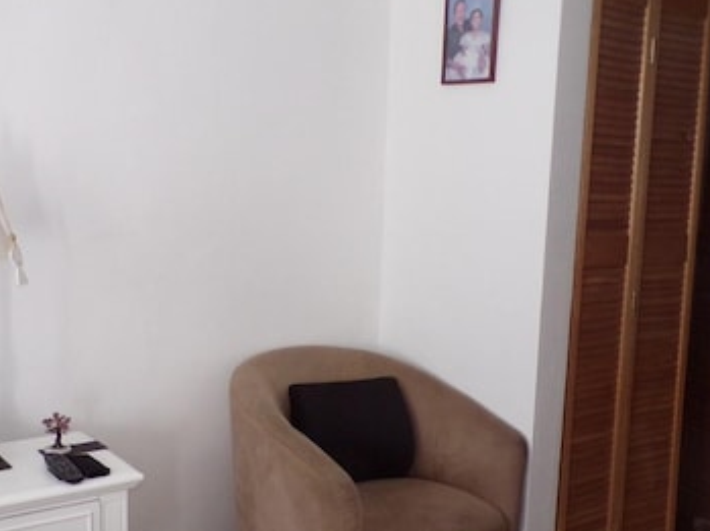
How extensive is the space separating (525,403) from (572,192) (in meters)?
0.61

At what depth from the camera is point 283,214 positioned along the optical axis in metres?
2.81

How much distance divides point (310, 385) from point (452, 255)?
60 cm

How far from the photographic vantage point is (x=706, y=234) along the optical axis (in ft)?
10.9

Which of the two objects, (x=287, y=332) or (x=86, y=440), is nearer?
(x=86, y=440)

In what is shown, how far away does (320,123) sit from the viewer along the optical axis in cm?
285

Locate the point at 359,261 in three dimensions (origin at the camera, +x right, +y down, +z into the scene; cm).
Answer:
(1, -1, 301)

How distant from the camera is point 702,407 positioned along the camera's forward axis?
11.0ft

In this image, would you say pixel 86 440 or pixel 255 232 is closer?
pixel 86 440

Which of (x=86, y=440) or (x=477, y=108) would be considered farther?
(x=477, y=108)

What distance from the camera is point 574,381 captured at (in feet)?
8.68

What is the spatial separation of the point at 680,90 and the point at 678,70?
0.20ft

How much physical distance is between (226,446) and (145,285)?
0.60m

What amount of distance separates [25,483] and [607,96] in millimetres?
1844

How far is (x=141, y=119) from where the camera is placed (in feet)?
8.15

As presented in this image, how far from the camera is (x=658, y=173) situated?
9.06ft

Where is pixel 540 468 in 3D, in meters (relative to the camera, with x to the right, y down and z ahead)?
(0.53, 0.59, 2.60)

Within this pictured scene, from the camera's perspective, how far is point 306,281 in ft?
9.48

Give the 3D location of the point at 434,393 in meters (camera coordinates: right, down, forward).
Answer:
(0.24, 0.39, 2.74)

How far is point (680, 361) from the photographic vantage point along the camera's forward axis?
9.65 ft

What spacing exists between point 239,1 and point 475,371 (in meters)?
1.30
